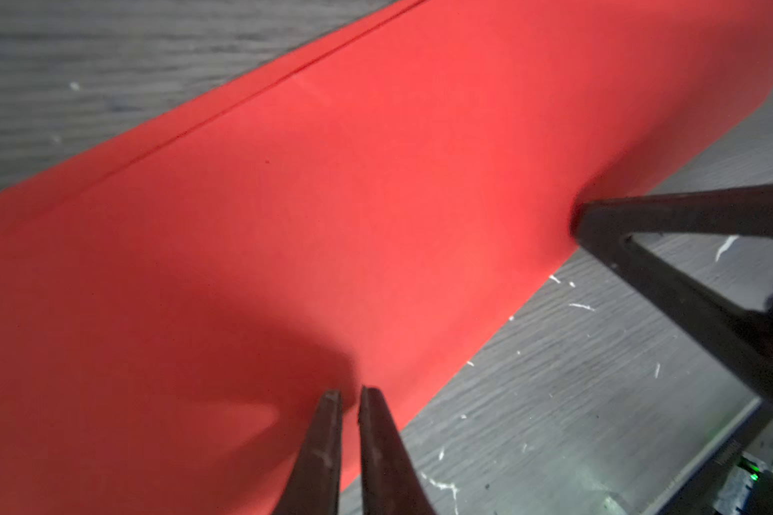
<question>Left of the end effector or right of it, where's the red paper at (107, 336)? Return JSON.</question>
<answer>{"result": "left"}</answer>
